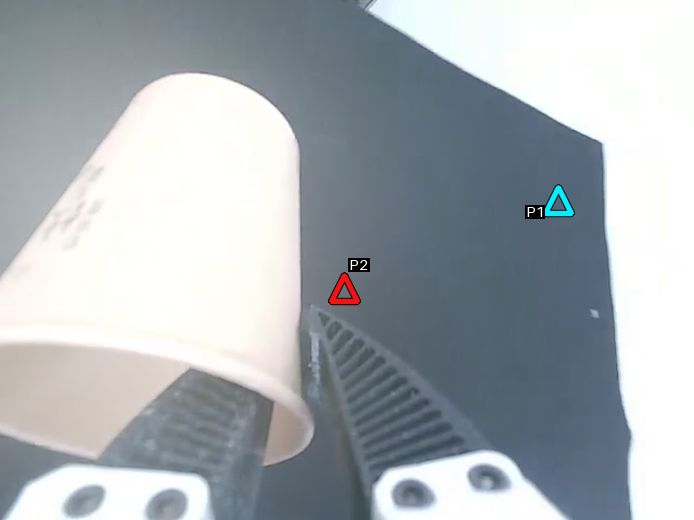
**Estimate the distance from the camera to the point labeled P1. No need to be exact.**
19in.

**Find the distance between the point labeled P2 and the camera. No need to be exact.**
12in.

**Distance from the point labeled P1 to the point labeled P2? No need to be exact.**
11in.

